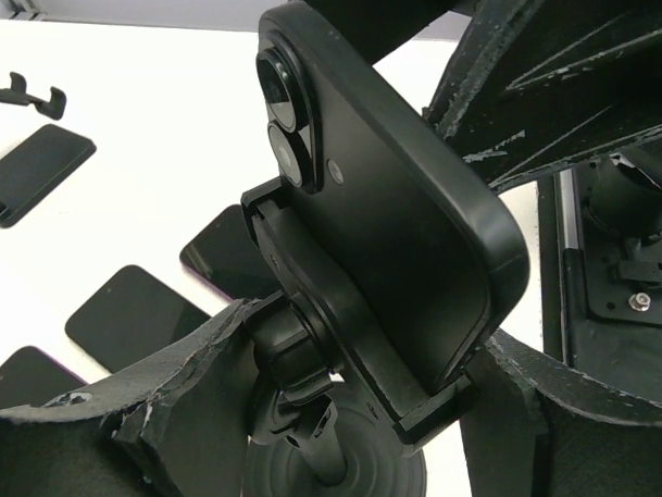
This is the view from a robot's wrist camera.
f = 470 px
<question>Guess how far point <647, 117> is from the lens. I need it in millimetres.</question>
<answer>106 millimetres</answer>
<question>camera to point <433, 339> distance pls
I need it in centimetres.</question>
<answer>9.0 centimetres</answer>
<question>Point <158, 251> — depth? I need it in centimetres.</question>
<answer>40.0 centimetres</answer>
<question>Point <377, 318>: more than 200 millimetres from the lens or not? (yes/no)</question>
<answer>no</answer>
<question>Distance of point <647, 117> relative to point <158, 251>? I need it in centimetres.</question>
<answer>36.7 centimetres</answer>
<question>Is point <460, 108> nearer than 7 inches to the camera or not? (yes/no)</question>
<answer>yes</answer>
